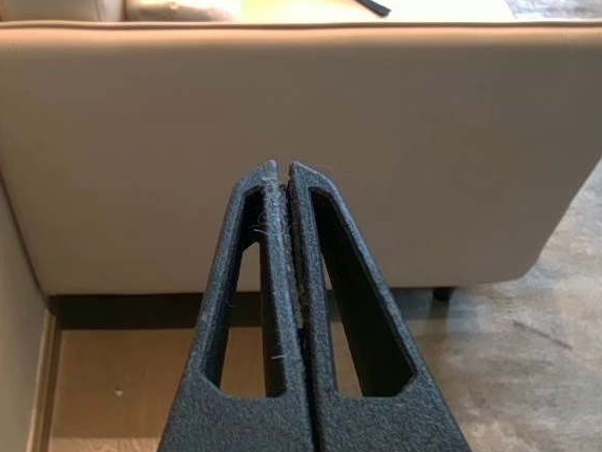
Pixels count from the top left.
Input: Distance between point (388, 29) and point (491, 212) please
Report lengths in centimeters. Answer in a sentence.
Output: Going straight from point (388, 29) to point (491, 212) covers 38.8 centimeters.
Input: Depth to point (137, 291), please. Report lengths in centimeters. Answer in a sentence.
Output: In camera coordinates, point (137, 291) has a depth of 113.0 centimeters.
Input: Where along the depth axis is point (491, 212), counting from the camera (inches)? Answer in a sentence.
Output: The z-distance from the camera to point (491, 212) is 42.3 inches.
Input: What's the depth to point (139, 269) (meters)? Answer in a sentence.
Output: Along the camera's viewing axis, point (139, 269) is 1.077 meters out.
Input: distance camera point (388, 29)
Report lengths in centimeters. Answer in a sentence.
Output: The camera is separated from point (388, 29) by 80.2 centimeters.
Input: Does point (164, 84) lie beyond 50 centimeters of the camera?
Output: Yep.
